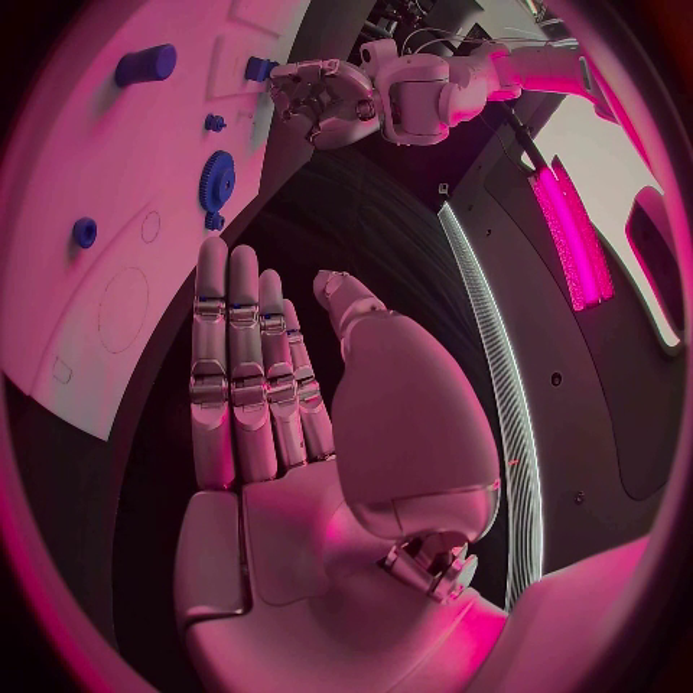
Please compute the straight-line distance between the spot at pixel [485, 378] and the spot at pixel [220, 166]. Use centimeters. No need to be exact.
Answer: About 159 centimeters
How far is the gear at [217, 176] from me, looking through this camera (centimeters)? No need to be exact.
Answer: About 17 centimeters
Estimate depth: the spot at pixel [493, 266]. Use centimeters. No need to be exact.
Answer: About 134 centimeters
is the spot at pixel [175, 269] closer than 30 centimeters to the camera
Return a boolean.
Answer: True
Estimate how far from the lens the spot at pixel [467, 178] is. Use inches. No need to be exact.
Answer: About 69 inches
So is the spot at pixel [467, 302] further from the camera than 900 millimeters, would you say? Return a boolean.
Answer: True
